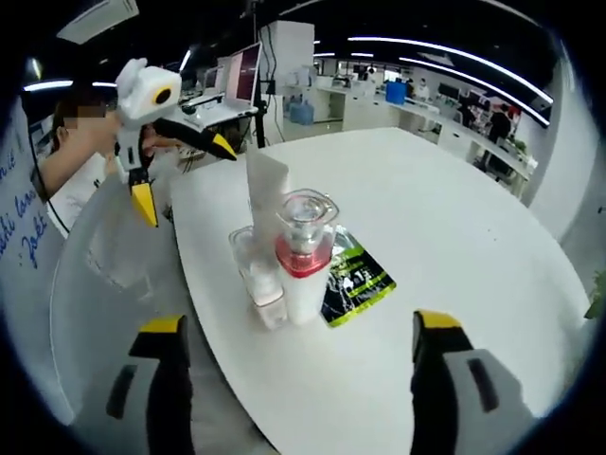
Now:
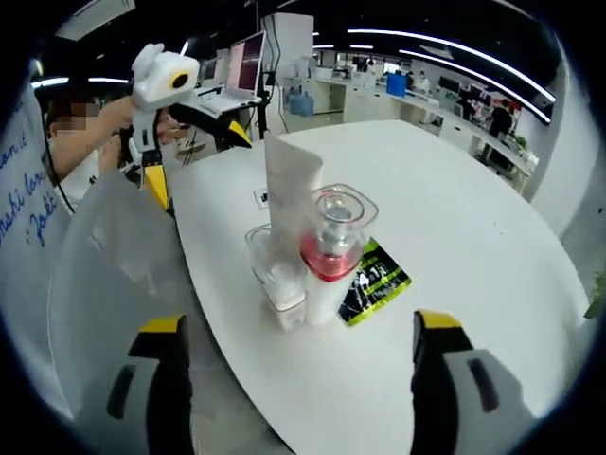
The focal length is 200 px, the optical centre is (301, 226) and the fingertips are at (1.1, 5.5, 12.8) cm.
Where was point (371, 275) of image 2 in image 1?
[356, 279]
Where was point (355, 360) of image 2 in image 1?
[337, 360]
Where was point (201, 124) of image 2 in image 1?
[186, 138]
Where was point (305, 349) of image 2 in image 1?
[288, 348]
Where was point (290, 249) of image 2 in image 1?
[267, 249]
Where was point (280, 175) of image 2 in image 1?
[258, 183]
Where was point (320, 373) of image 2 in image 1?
[302, 371]
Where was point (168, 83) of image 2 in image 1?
[151, 99]
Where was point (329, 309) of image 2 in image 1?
[310, 308]
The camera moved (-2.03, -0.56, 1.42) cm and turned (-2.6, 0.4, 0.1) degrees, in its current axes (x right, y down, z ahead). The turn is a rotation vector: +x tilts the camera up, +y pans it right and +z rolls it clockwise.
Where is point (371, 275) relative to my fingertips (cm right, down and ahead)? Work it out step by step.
Same point in image 1: (356, 279)
Lens distortion: too large to triangulate
Depth by eye ≈ 25.6 cm
Right of the camera ≈ 9.7 cm
Down from the camera ≈ 6.7 cm
Offset = (right, down, depth) - fingertips = (9.7, 6.7, 25.6) - (1.1, 5.5, 12.8) = (8.6, 1.2, 12.8) cm
Would closing now pinch that exact spot? no
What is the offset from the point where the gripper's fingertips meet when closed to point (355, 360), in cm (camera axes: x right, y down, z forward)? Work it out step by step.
Same point in image 1: (337, 360)
Lens distortion: too large to triangulate
Depth by eye ≈ 17.9 cm
Right of the camera ≈ 6.0 cm
Down from the camera ≈ 14.9 cm
Offset = (right, down, depth) - fingertips = (6.0, 14.9, 17.9) - (1.1, 5.5, 12.8) = (4.9, 9.4, 5.1) cm
Would closing now pinch that exact spot? no
